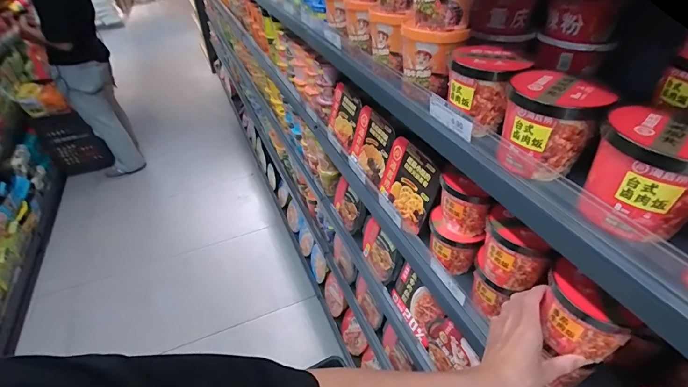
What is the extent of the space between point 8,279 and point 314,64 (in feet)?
6.831

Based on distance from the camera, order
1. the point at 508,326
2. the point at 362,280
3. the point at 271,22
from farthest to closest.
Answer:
the point at 271,22 → the point at 362,280 → the point at 508,326

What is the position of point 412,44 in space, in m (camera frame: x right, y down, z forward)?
(0.114, -0.245, 0.602)

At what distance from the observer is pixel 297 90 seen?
55.48 inches

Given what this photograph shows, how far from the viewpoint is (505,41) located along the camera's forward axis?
0.689 meters

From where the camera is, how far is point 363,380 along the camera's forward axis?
0.403 m

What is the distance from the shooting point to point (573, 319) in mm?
444

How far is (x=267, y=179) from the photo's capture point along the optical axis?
2.607m

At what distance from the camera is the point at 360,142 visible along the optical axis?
99.3cm

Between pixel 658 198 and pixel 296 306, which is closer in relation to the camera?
pixel 658 198

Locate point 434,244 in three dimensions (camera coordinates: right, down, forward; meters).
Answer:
(0.177, 0.100, 0.710)

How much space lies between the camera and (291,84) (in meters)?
1.495

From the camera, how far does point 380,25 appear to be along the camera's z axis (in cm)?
68.2

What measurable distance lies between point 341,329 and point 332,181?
69.8cm

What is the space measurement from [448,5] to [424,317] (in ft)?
2.269

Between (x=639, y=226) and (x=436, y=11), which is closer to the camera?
(x=639, y=226)

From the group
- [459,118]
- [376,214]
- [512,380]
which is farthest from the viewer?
[376,214]

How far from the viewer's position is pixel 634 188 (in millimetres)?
339

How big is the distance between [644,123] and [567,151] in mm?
77

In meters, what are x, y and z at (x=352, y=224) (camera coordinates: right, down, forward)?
(0.029, 0.103, 1.230)

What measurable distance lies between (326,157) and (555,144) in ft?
3.264

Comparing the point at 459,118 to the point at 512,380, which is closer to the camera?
the point at 512,380

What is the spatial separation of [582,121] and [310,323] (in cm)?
183.4
